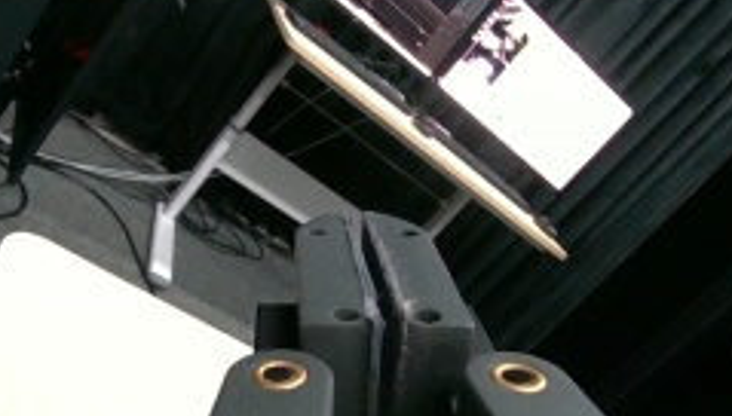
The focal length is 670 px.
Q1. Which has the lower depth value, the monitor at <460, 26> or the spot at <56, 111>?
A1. the spot at <56, 111>

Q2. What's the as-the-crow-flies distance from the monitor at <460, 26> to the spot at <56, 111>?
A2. approx. 116cm

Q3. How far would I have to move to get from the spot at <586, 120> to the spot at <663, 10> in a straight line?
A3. approx. 58cm

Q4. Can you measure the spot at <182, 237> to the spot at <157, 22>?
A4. approx. 70cm

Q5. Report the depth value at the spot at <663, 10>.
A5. approx. 245cm

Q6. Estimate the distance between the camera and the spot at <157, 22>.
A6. approx. 211cm

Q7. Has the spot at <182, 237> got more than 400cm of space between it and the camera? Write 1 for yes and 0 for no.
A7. 0

